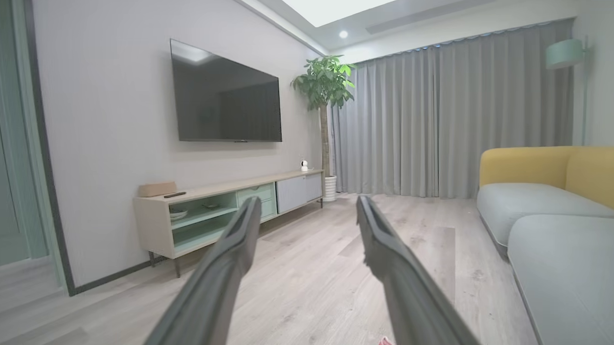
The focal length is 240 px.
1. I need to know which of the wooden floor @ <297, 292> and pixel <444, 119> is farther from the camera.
pixel <444, 119>
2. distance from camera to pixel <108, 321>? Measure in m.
1.069
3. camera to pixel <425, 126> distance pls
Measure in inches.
133.3
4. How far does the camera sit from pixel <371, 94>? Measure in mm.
3730
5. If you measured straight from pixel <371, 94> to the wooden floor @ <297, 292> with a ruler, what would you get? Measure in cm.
324.4
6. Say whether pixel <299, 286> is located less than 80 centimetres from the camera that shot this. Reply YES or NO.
NO.
